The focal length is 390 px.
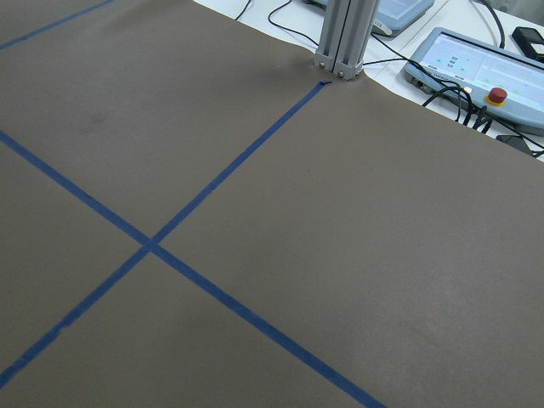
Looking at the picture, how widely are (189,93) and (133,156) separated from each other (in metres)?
0.135

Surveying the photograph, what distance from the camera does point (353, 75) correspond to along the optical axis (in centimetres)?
57.1

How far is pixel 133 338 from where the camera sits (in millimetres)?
329

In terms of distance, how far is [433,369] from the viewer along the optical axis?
13.28 inches

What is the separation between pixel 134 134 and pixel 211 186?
0.124m

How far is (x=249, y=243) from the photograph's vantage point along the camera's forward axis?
39.7 centimetres

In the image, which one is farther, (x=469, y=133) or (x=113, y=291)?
(x=469, y=133)

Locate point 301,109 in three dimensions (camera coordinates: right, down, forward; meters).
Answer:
(0.039, -0.127, 0.535)

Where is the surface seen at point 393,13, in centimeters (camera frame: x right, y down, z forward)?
(27.6, -43.3, 89.6)

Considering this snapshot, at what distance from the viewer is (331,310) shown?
361 millimetres

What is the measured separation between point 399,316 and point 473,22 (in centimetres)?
89.9

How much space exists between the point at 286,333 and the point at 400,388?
0.104 meters

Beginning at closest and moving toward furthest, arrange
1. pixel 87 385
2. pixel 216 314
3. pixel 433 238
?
pixel 87 385, pixel 216 314, pixel 433 238

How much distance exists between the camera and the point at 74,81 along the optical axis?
1.729ft

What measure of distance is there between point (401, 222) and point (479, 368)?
15.8 cm

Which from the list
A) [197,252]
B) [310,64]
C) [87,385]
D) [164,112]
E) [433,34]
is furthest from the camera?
[433,34]

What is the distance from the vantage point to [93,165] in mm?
441

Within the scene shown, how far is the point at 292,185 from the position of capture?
0.450 meters

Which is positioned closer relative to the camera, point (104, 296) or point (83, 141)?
point (104, 296)

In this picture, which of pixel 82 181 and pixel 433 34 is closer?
pixel 82 181

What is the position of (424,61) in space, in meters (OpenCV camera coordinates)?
(0.302, -0.281, 0.782)

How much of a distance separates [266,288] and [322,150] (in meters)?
0.202

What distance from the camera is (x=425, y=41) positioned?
2.727ft
